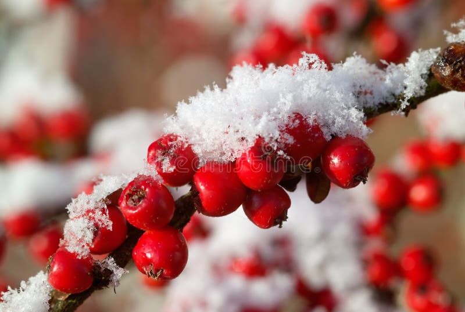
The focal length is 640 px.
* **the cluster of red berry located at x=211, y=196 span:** 4.2 cm
